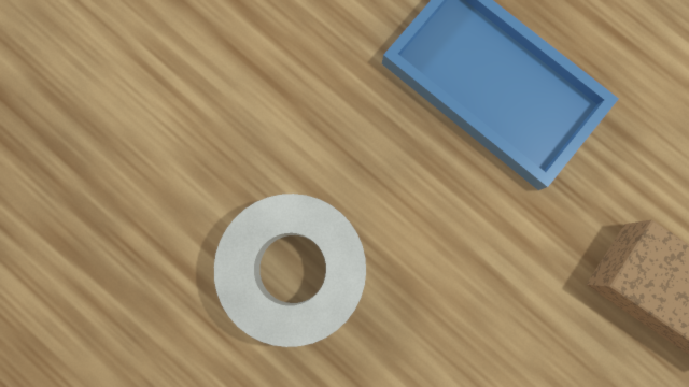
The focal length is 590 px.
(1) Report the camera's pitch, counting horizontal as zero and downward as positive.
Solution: About 83 degrees
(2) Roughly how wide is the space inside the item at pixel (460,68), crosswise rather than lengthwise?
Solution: About 4.5 cm
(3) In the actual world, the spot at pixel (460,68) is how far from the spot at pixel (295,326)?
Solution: About 14.5 cm
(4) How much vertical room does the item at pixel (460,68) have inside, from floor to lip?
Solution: About 0.8 cm
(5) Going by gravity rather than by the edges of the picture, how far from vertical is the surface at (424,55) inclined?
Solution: About 90 degrees
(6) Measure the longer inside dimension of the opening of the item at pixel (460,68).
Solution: About 8.9 cm
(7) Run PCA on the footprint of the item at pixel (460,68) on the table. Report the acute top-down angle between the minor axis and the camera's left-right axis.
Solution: About 52 degrees
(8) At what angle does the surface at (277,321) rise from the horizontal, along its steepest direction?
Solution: About 0 degrees
